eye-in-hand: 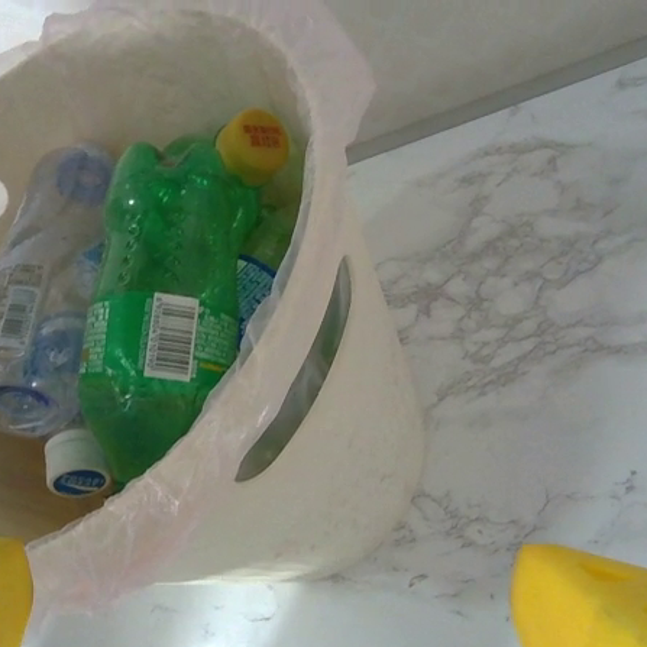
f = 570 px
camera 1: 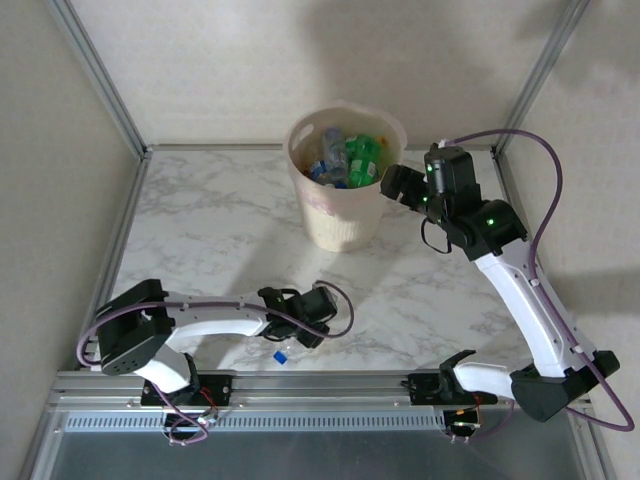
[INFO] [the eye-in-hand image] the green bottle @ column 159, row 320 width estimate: 2 inches
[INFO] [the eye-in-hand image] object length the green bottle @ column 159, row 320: 6 inches
